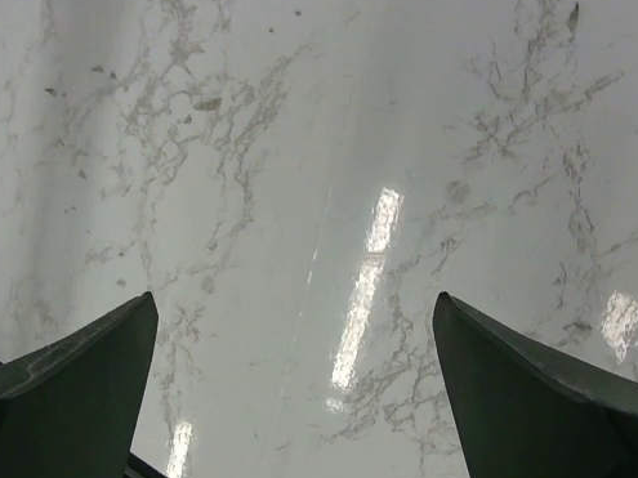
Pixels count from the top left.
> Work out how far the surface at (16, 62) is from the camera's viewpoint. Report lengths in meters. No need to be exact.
0.47 m
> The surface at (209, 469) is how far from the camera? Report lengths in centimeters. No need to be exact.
39 cm
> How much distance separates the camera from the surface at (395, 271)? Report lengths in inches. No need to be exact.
12 in
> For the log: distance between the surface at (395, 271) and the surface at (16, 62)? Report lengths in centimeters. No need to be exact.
42 cm
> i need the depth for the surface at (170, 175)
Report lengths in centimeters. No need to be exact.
39 cm
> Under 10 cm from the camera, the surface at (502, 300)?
Nope
